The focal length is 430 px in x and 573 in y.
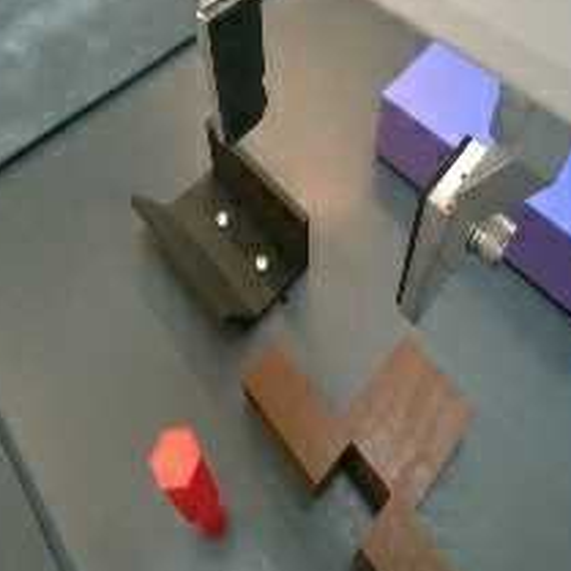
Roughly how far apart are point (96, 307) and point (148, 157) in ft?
0.427

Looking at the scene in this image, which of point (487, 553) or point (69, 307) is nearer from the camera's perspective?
point (487, 553)

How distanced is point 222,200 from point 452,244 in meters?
0.294

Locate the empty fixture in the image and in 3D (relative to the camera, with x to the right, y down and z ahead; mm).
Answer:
(225, 239), at (-51, -30, 365)

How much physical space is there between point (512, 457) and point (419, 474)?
0.082 meters

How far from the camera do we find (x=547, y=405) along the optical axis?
0.301m

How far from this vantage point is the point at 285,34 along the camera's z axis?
50.1cm

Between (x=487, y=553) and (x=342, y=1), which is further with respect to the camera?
(x=342, y=1)

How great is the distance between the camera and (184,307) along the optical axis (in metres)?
0.345

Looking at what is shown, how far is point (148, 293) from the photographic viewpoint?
0.351m

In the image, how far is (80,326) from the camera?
34.0 centimetres

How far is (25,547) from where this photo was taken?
26.0 centimetres

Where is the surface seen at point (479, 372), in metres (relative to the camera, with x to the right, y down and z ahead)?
(0.146, 0.049, 0.314)

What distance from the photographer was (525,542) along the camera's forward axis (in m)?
0.264

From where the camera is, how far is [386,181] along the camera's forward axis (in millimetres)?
398

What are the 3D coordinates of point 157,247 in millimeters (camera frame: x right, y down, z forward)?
(-111, -25, 371)

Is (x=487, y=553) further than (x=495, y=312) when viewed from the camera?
No

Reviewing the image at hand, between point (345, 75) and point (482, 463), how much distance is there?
32.7 cm
